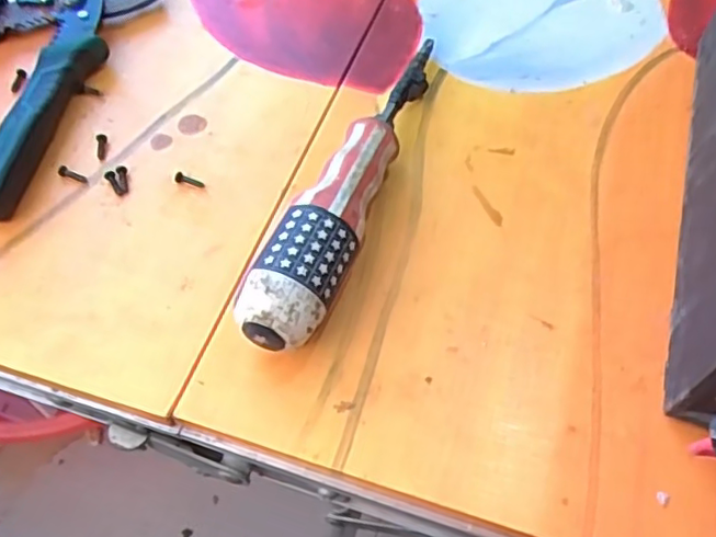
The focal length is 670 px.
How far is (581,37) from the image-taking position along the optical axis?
0.363 metres

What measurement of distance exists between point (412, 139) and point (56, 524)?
0.644m

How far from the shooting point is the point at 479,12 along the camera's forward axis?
1.210ft

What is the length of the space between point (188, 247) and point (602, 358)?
0.173m

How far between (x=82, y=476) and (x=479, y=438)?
25.42 inches

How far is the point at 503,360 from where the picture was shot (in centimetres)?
26.0

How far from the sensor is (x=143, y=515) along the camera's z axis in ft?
2.457

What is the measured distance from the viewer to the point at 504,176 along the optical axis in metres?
0.308

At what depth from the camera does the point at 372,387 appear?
9.96 inches

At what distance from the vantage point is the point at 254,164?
0.999 ft

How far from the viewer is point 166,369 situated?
0.251 metres

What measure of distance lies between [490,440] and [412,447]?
29mm

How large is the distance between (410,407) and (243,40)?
211 millimetres

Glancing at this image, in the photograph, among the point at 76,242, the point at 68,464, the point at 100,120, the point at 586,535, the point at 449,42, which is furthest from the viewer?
the point at 68,464

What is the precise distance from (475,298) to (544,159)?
0.086 metres

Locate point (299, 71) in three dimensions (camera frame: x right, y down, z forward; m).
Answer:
(-0.029, -0.100, 0.342)

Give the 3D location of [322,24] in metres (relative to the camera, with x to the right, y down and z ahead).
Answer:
(-0.019, -0.131, 0.362)

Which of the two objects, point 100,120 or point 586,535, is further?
point 100,120

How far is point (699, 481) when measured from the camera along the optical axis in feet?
0.771

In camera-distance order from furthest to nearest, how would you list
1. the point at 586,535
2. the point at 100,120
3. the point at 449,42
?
1. the point at 449,42
2. the point at 100,120
3. the point at 586,535

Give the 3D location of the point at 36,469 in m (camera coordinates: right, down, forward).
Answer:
(-0.363, 0.227, 0.776)

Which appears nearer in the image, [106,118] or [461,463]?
[461,463]

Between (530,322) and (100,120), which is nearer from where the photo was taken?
(530,322)
